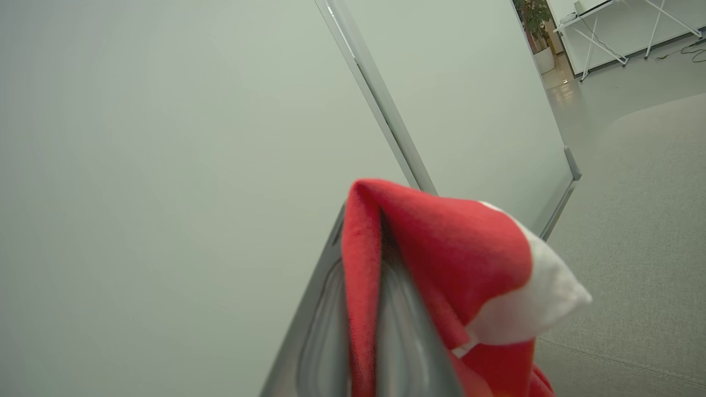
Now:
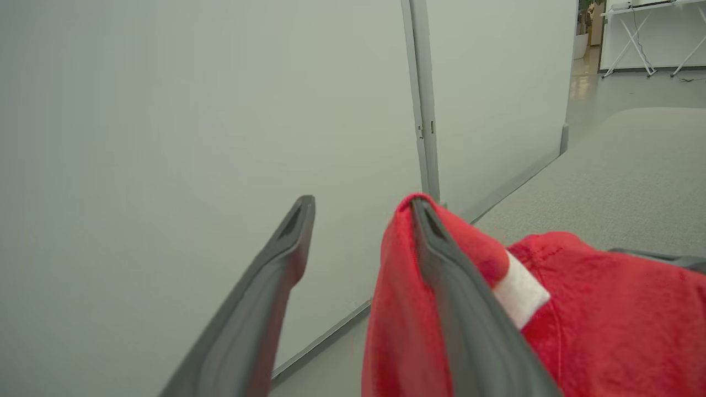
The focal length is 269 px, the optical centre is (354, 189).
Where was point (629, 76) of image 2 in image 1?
[605, 71]
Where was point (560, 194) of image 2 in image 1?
[589, 244]
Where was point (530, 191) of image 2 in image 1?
[559, 247]
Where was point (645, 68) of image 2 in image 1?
[617, 60]
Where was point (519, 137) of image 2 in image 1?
[526, 177]
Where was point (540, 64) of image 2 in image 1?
[517, 108]
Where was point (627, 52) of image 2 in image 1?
[593, 52]
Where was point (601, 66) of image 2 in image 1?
[575, 71]
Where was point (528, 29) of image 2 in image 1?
[493, 86]
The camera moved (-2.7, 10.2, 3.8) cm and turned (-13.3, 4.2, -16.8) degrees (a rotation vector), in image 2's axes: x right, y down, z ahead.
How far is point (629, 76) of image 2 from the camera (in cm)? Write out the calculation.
In image 1: (605, 71)
Lens distortion: too large to triangulate
Estimated depth ≈ 297.0 cm
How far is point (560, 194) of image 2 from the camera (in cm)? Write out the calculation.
In image 1: (589, 244)
Lens distortion: too large to triangulate
Estimated depth ≈ 55.4 cm
